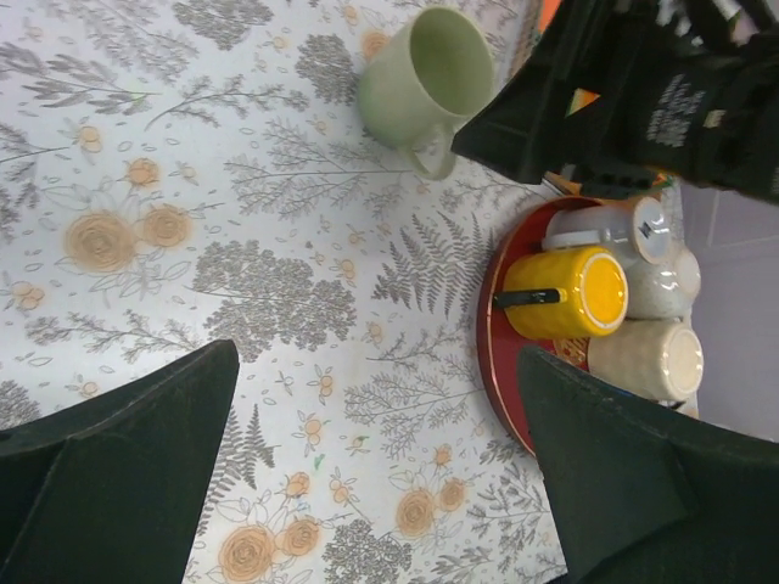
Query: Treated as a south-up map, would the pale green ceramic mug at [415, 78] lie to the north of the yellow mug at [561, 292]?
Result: no
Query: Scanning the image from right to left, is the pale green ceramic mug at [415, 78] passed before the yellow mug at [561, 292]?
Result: no
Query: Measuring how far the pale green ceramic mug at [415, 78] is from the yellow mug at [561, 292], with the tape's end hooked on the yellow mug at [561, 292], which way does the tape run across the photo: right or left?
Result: left
